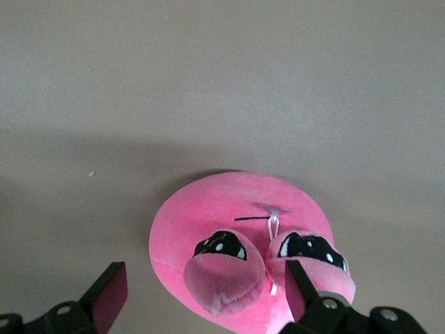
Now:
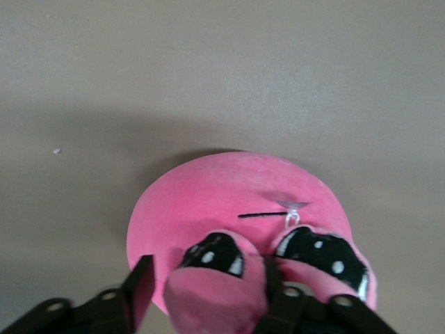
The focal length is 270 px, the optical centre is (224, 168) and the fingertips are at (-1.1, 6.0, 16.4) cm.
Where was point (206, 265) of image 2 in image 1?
[219, 252]
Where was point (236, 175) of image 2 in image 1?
[234, 189]
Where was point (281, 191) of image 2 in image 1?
[269, 200]
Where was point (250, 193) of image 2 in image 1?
[244, 203]
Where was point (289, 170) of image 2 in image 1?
[277, 185]
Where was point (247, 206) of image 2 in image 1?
[241, 212]
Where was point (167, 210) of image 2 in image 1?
[181, 216]
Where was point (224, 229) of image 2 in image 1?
[227, 228]
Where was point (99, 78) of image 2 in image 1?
[125, 115]
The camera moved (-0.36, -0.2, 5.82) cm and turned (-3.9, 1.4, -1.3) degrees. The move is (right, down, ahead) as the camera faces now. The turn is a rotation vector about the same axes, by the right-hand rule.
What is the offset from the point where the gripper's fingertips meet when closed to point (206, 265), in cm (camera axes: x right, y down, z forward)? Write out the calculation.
Same point in image 1: (219, 252)
Lens distortion: small
Without the rotation = (219, 252) rotated by (3.9, -1.4, 1.3) degrees = (211, 232)
Shift in y = 232 - 265 = -33 px
Pixels from centre = 232 - 168 = 64 px
Depth = (focal length * move down - pixels from centre * move ahead) / shift = (270 * (-0.2) - 64 * 5.82) / (-33) = (-54 - 372.48) / (-33) = -426.48 / (-33) = 12.9 cm
Right of the camera = (x - centre x) * depth / focal length = (206 - 224) * 12.9 / 270 = -0.9 cm
Down from the camera = (y - centre y) * depth / focal length = (265 - 168) * 12.9 / 270 = 4.6 cm
Offset = (right, down, depth) - fingertips = (-0.9, 4.6, 12.9) - (-1.1, 6.0, 16.4) = (0.2, -1.4, -3.5) cm
If I closed now, would that point be between the fingertips? maybe
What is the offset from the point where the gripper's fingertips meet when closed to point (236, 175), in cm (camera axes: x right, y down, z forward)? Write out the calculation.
Same point in image 1: (234, 189)
Lens distortion: small
Without the rotation = (234, 189) rotated by (3.9, -1.4, 1.3) degrees = (227, 171)
Shift in x = 227 - 236 = -9 px, too small to triangulate
Estimated depth ≈ 18.7 cm
Right of the camera = (x - centre x) * depth / focal length = (236 - 224) * 18.7 / 270 = 0.8 cm
Down from the camera = (y - centre y) * depth / focal length = (175 - 168) * 18.7 / 270 = 0.5 cm
Offset = (right, down, depth) - fingertips = (0.8, 0.5, 18.7) - (-1.1, 6.0, 16.4) = (1.9, -5.5, 2.3) cm
If I closed now, would that point be between the fingertips? no
